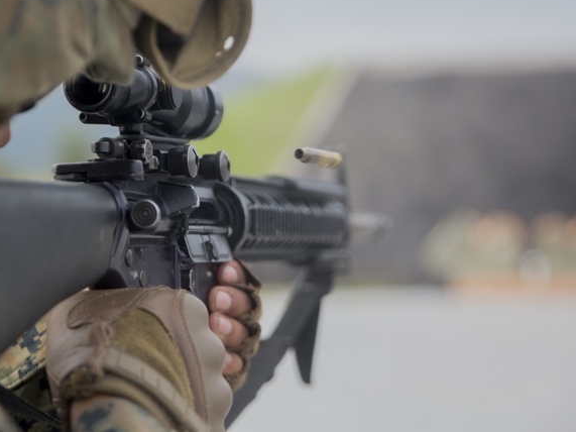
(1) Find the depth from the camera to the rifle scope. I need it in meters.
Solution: 0.85 m
